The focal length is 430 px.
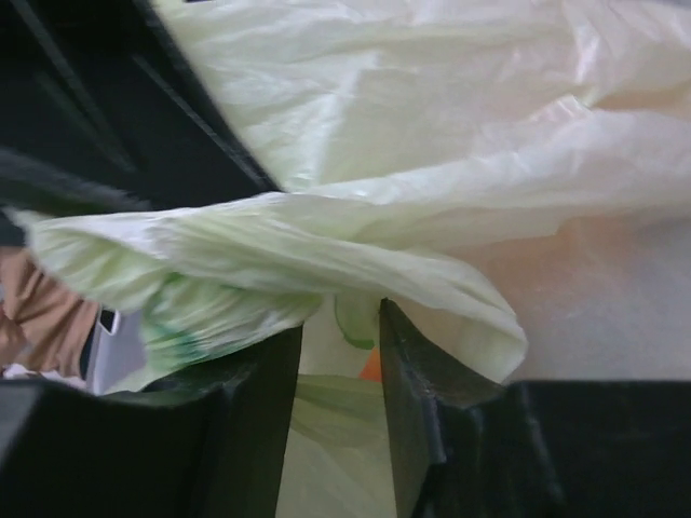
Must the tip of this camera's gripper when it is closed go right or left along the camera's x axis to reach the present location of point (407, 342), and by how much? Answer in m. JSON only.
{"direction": "right", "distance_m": 0.018}

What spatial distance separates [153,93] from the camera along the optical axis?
95 mm

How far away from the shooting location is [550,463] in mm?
30

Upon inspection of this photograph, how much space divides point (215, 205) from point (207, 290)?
18mm

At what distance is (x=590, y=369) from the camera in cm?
17.3

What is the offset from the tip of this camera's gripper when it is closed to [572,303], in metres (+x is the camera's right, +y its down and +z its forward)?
(0.100, 0.002, 0.033)

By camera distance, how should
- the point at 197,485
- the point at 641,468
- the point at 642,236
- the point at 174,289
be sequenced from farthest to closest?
the point at 642,236 > the point at 174,289 > the point at 197,485 > the point at 641,468

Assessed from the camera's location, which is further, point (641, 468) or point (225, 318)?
point (225, 318)

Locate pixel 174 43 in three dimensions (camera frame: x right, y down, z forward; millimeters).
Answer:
(-40, -48, 94)

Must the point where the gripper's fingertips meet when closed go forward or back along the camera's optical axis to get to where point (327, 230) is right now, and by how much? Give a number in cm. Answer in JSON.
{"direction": "back", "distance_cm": 5.2}

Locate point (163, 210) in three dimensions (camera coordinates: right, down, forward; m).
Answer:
(-0.037, -0.009, 0.081)

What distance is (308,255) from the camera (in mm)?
88

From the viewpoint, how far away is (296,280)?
0.092 metres

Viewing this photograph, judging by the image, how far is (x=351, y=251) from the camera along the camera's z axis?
9.3 centimetres

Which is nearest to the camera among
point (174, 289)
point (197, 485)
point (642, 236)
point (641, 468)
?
point (641, 468)

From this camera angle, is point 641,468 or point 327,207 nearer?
point 641,468

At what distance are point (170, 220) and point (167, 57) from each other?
43 mm

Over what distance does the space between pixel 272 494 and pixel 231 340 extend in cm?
4.5

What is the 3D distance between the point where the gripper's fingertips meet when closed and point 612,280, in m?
0.116

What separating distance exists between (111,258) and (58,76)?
0.040 meters

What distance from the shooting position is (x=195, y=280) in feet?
0.281

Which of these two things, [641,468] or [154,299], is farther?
[154,299]

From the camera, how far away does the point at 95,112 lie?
0.273ft

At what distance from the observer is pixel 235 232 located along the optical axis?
3.20 inches

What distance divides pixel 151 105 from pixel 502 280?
16.1 centimetres

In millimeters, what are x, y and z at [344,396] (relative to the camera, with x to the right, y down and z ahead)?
(-3, 49, 148)
